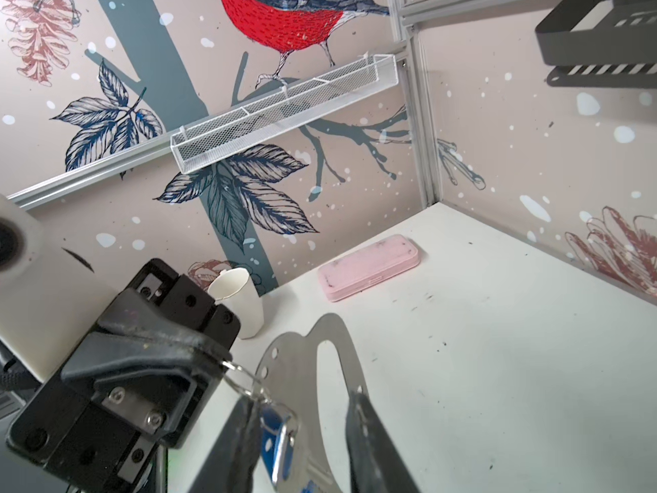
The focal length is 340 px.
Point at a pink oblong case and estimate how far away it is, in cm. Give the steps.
Position in the image: (389, 256)
Endpoints: (321, 286), (415, 246)
Span in the image = sqrt((415 - 321)^2 + (286 - 246)^2) = 102 px
Real span ≈ 20.5 cm
Distance = focal length * real span / span in the image = 340 * 20.5 / 102 = 68.3 cm
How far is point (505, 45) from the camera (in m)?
0.569
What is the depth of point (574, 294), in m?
0.524
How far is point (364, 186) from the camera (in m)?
0.854
